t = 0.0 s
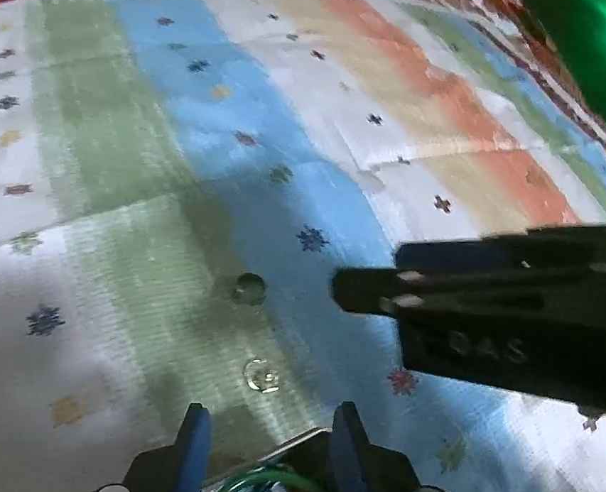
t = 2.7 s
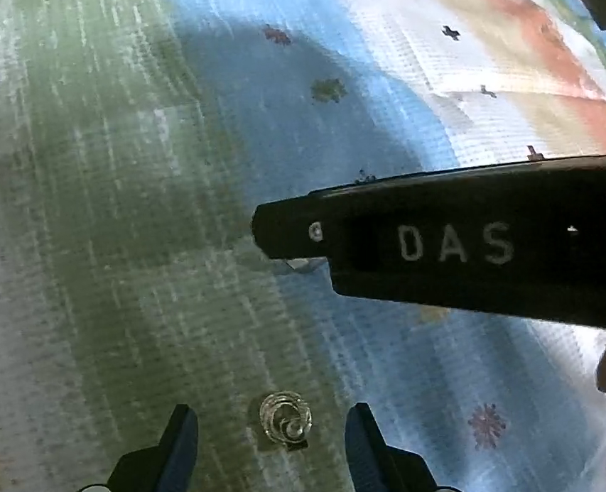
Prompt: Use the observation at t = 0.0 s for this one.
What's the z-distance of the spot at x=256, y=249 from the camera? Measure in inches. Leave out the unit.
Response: 11.7

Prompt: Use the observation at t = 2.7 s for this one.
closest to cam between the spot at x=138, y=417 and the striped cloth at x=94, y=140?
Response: spot at x=138, y=417

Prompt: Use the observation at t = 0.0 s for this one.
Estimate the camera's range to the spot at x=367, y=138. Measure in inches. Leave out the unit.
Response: 16.2

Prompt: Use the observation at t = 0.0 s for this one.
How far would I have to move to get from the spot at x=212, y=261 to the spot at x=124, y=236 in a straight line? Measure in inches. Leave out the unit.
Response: 2.4

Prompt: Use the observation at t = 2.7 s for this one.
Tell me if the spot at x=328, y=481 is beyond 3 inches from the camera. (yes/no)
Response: Yes.

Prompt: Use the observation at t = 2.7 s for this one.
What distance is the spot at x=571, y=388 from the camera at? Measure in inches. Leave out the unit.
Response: 7.6

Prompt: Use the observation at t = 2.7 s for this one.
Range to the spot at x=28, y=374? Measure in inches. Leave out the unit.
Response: 4.9

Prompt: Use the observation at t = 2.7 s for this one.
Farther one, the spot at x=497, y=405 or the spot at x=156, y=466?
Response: spot at x=497, y=405

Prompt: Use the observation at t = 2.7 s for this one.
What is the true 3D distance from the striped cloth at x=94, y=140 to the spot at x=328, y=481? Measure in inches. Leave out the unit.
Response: 6.6

